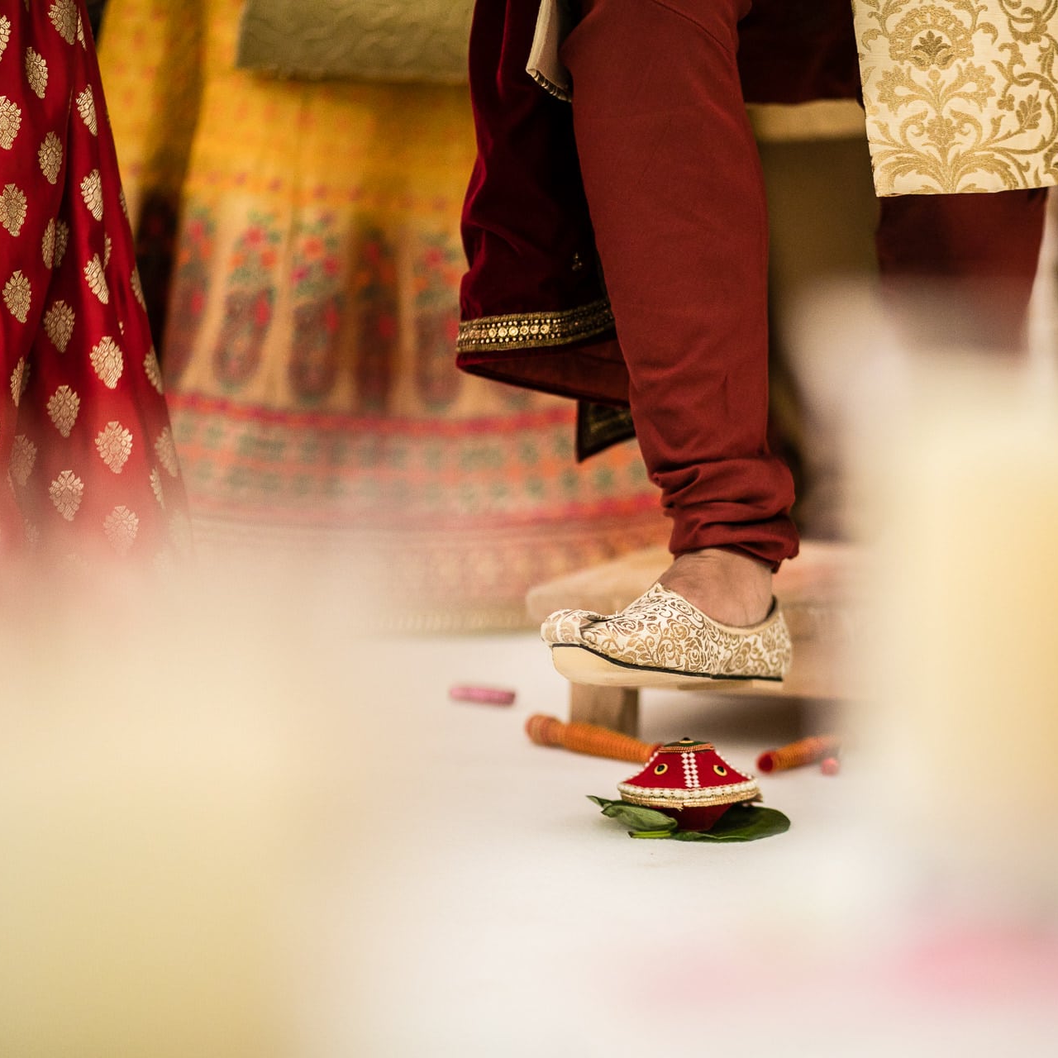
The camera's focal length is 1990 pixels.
Query: I'm curious how wide the white embroidered shoe at (666, 645) is.
Result: about 0.09 m
Query: Find the depth of the white embroidered shoe at (666, 645).
Result: about 1.93 m
Query: What distance separates the wooden stool at (636, 578) from the camera?
Result: about 2.41 m
